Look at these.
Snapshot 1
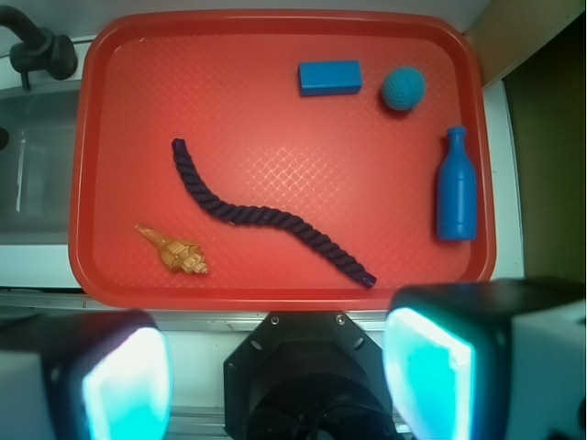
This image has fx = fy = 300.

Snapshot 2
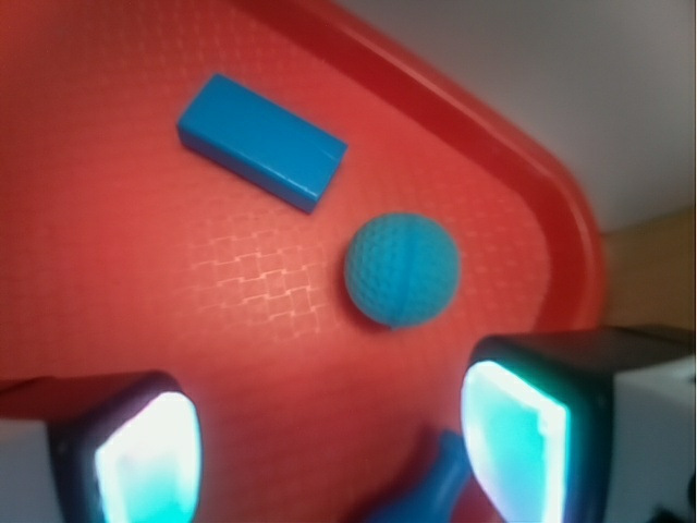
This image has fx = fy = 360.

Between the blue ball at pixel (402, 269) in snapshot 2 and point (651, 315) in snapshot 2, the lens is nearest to the blue ball at pixel (402, 269) in snapshot 2.
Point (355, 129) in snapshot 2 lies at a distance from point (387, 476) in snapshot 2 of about 14.4 cm.
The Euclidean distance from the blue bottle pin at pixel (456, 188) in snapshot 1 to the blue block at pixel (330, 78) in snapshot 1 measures 15.9 cm.
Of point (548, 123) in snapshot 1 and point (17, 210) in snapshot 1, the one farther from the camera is point (17, 210) in snapshot 1.
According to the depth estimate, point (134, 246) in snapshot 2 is 13.2 cm from the camera.
